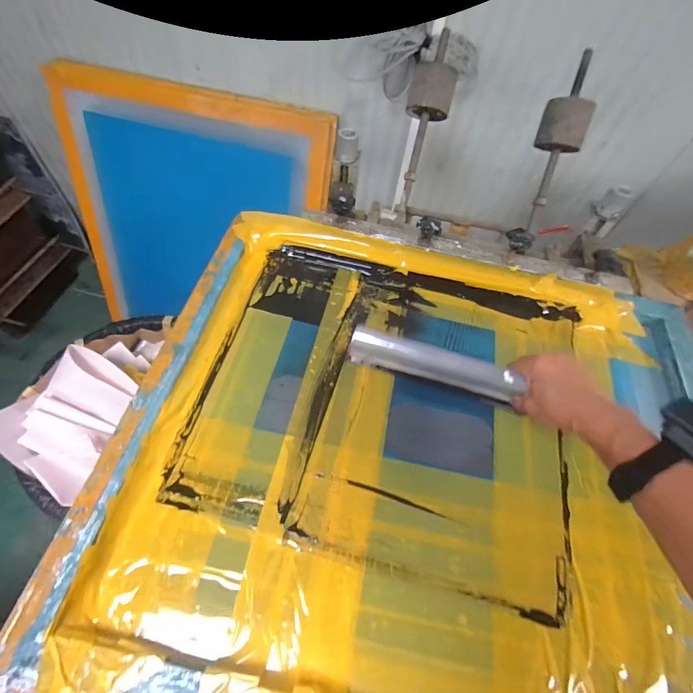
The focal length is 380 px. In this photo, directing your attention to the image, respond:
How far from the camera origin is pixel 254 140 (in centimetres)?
106.8

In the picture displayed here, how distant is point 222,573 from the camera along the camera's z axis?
1.462 ft

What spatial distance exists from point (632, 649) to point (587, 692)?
76 millimetres

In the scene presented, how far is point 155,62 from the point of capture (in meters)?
1.035

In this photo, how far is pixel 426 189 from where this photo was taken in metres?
1.162

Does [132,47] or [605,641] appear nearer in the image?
[605,641]

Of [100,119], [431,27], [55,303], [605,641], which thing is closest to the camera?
[605,641]

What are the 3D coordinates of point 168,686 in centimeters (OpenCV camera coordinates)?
(-17.2, 32.9, 36.6)

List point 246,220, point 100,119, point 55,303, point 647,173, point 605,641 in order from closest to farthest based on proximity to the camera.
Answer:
point 605,641 → point 246,220 → point 647,173 → point 100,119 → point 55,303

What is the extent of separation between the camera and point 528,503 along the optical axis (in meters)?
0.513

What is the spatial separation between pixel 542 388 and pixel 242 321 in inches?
18.00

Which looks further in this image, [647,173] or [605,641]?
[647,173]

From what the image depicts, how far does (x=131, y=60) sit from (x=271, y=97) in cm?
42.0

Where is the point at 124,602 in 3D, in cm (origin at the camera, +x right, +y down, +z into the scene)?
(-24.9, 28.8, 42.4)

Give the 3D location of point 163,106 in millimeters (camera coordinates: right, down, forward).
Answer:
(-522, -683, 1074)

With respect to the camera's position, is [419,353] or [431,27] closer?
[419,353]

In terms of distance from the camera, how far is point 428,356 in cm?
50.9

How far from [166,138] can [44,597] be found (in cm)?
116.1

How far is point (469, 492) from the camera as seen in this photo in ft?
1.692

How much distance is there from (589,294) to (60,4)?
4.744 ft

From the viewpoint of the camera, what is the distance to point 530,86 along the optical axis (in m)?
0.865

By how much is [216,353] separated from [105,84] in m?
0.976

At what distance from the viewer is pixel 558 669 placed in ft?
1.384
